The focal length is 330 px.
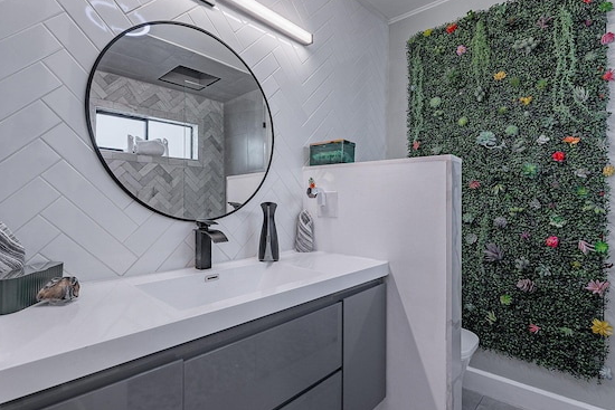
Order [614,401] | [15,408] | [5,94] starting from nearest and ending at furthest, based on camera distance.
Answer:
[15,408], [5,94], [614,401]

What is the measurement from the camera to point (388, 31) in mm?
2607

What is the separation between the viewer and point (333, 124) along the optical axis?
6.87 feet

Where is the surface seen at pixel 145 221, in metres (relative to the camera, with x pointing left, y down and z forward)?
(0.61, 0.06, 1.25)

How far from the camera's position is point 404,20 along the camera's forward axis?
98.9 inches

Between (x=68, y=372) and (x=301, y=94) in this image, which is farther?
(x=301, y=94)

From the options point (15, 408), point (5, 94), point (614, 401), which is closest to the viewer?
point (15, 408)

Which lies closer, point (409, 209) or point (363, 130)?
point (409, 209)

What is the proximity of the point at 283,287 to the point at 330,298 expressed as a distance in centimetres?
24

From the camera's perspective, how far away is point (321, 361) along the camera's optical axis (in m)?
1.13

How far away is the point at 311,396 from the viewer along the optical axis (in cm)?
110

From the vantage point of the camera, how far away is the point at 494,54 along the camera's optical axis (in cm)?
204

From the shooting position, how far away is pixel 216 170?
4.79 feet

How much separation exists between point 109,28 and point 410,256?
4.79ft

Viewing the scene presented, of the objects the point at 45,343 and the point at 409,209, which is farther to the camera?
the point at 409,209

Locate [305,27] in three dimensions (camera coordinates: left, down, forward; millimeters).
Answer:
(10, -1033, 1905)

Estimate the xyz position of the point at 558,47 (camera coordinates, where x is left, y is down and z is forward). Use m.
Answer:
(-1.39, -0.87, 1.81)

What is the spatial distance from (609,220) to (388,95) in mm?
1599

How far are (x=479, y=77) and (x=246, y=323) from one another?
6.82ft

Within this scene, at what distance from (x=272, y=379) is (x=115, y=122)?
1.01 m

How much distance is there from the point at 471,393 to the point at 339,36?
2.44m

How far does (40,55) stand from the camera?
102 centimetres

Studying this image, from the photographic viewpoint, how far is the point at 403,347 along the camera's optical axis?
1468mm
